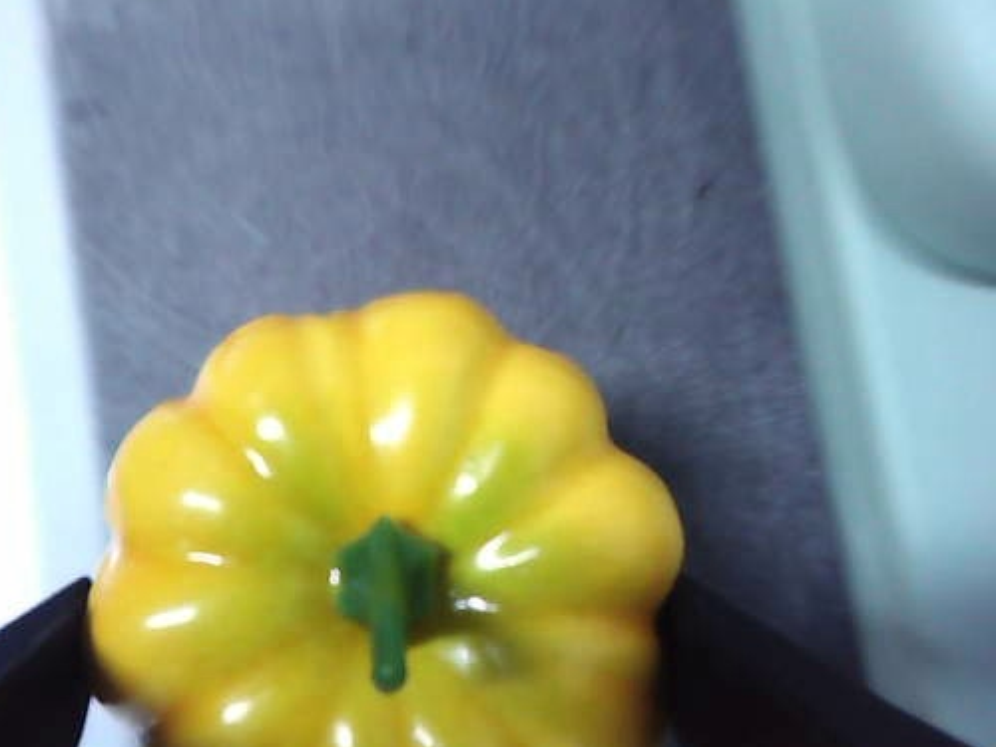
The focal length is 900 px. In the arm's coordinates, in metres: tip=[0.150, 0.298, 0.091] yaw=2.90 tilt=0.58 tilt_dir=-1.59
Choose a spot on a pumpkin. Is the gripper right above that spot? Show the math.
Pumpkin: at (389, 493)
Spot straight below the gripper: (381, 604)
Offset right in the image: about 0.003 m
Offset up in the image: about 0.014 m
Image right, in the arm's axes = (cos(yaw), sin(yaw)) = (cos(2.90), sin(2.90)) = (-0.971, 0.239)
Image up, in the arm's axes = (-sin(yaw), cos(yaw)) = (-0.239, -0.971)
Move = offset right * image right + offset up * image up = 0.003 * (-0.971, 0.239) + 0.014 * (-0.239, -0.971) = (-0.006, -0.013) m
Goal = tip + move = (0.150, 0.298) + (-0.006, -0.013) = (0.144, 0.285) m
Length of the move = sqrt((-0.006)^2 + (-0.013)^2) = 0.014 m
Lined up (within 0.02 m)? 0.014 < 0.02, so yes
